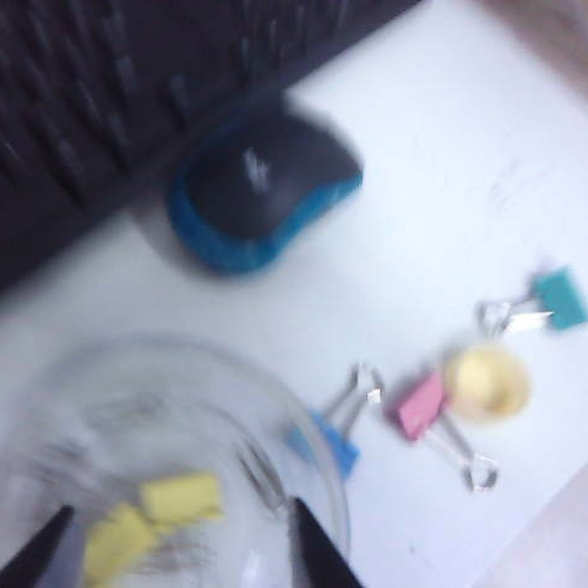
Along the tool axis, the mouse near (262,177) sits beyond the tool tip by 145 millimeters.
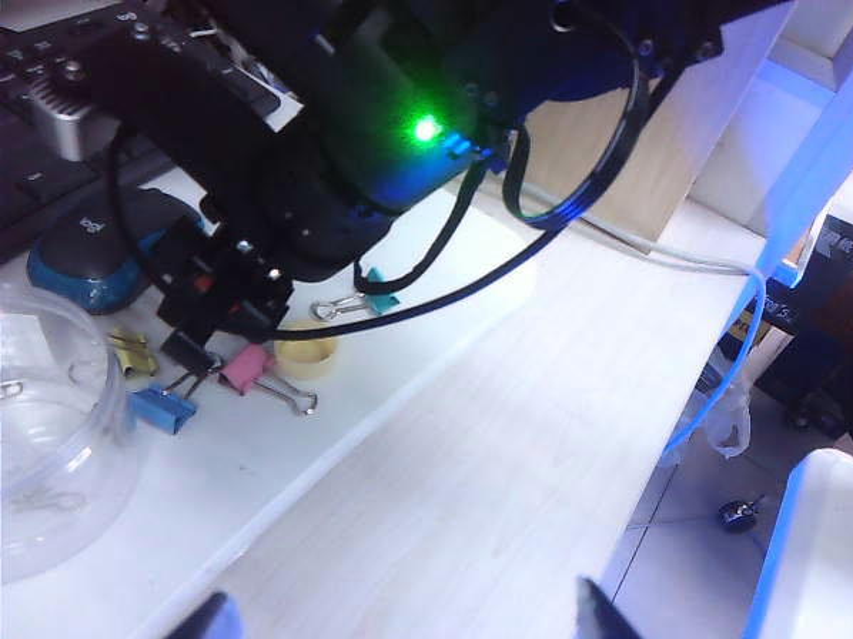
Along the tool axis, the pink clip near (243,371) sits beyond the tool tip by 215 millimeters.
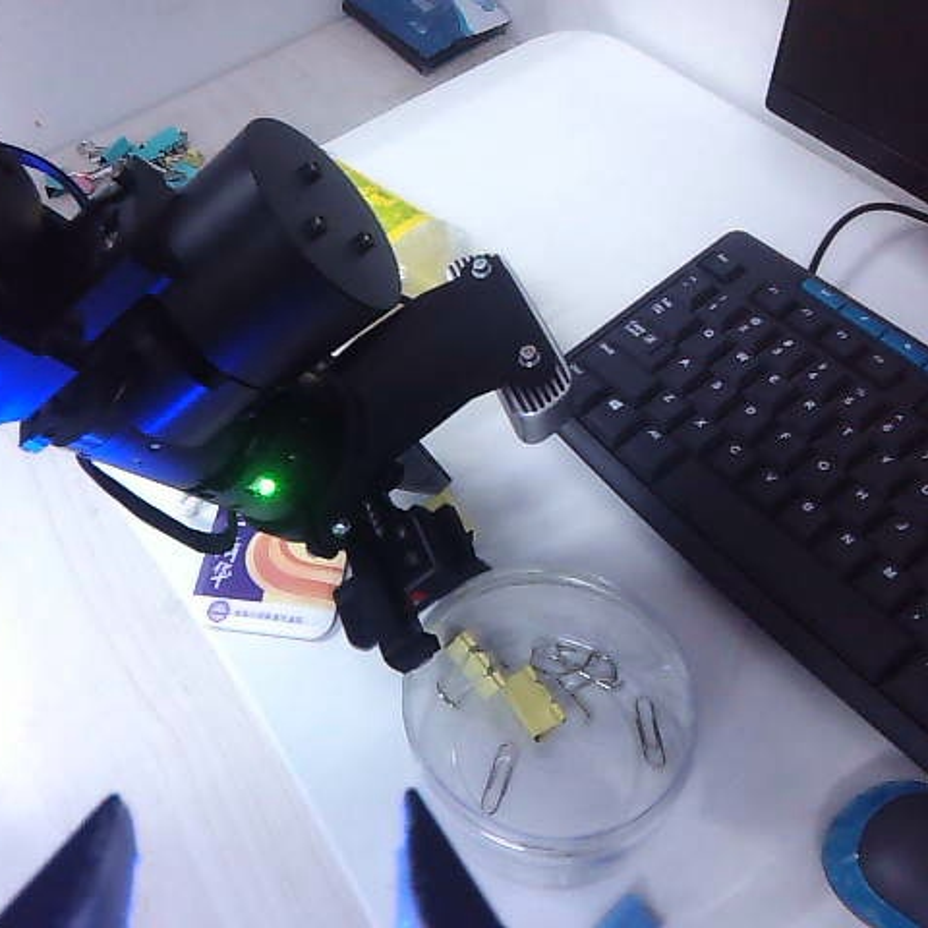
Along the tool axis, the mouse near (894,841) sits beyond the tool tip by 118 millimeters.
